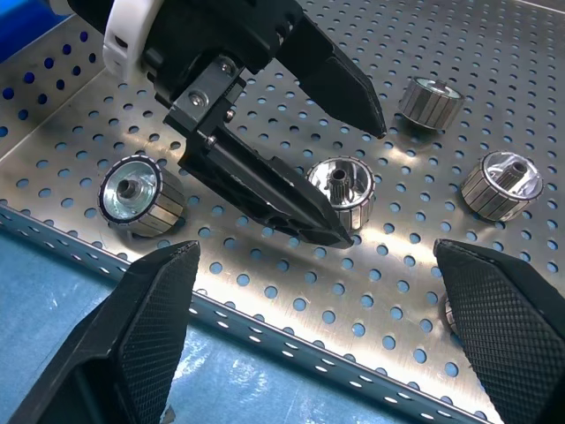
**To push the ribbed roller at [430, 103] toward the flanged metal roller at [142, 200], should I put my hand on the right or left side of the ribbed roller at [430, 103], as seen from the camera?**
right

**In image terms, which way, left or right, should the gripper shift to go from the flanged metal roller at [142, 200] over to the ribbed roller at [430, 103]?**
right

